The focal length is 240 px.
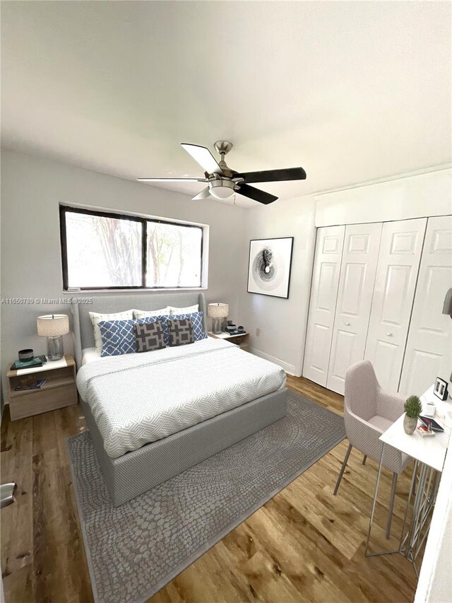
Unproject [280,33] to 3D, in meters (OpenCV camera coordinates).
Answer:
(0.23, -1.14, 1.03)

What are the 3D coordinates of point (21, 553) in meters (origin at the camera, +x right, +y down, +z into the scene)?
(-1.11, 1.37, 1.32)

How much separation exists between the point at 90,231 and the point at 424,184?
143 inches

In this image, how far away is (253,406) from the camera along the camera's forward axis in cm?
223

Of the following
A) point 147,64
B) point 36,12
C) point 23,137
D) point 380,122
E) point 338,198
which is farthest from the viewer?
point 338,198

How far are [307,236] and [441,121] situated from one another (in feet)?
5.90

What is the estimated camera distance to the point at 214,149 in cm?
211

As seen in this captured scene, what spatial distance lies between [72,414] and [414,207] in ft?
13.3

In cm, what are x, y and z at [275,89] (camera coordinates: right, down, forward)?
(28, -119, 136)

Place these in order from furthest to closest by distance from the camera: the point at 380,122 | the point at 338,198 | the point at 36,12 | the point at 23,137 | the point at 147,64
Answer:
the point at 338,198 → the point at 23,137 → the point at 380,122 → the point at 147,64 → the point at 36,12

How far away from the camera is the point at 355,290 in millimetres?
2916

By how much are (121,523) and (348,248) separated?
3271mm

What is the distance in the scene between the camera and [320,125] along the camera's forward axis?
1.68m

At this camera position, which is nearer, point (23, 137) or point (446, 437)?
point (446, 437)

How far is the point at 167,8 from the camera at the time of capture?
0.96 meters

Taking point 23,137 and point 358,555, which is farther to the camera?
point 23,137

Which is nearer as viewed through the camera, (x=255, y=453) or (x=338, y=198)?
(x=255, y=453)

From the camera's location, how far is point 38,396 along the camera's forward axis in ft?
8.11

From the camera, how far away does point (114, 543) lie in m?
1.37

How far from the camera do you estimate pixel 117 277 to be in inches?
127

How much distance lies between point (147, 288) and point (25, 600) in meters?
2.82

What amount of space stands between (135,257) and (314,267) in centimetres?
247

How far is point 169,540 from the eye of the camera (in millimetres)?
1407
